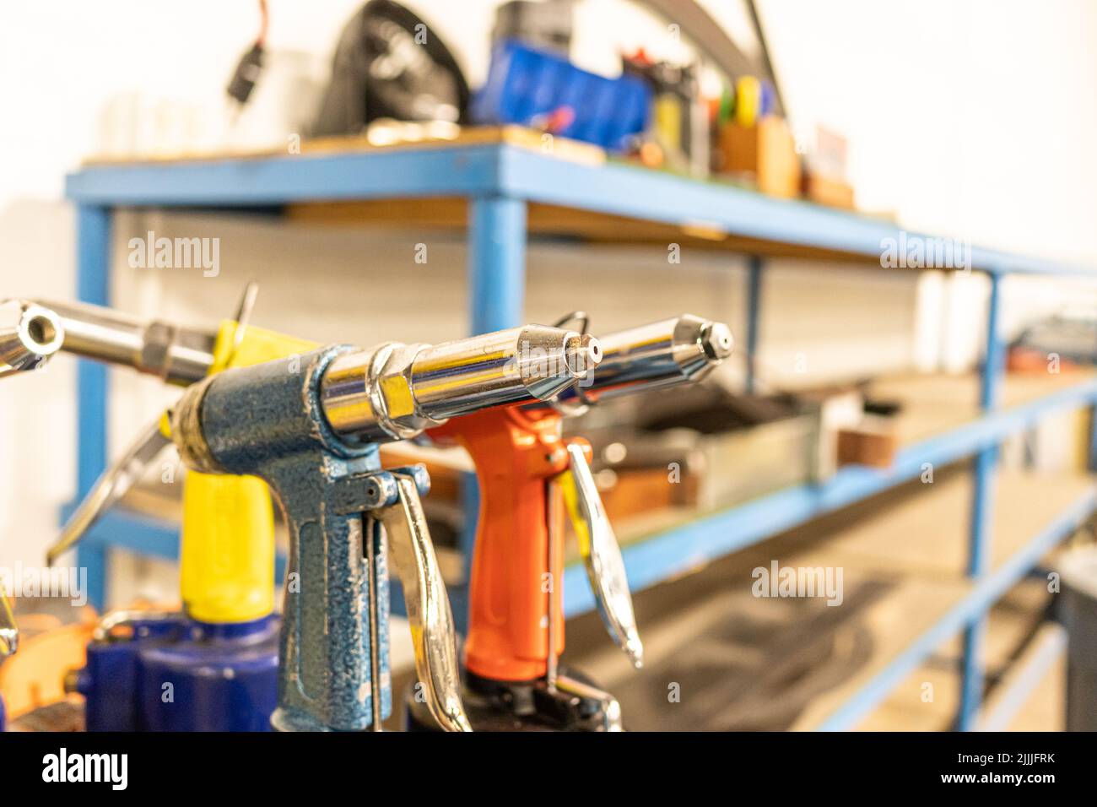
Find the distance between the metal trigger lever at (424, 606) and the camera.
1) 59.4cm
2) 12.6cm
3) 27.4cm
1

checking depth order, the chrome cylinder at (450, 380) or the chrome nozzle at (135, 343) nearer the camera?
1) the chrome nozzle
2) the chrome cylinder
2

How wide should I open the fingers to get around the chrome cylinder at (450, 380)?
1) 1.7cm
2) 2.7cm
2

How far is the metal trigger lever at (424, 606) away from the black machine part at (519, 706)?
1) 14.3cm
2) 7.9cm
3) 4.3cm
1

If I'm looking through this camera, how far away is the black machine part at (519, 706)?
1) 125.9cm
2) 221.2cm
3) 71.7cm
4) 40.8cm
3

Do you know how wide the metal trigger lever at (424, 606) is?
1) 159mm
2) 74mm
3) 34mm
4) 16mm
4

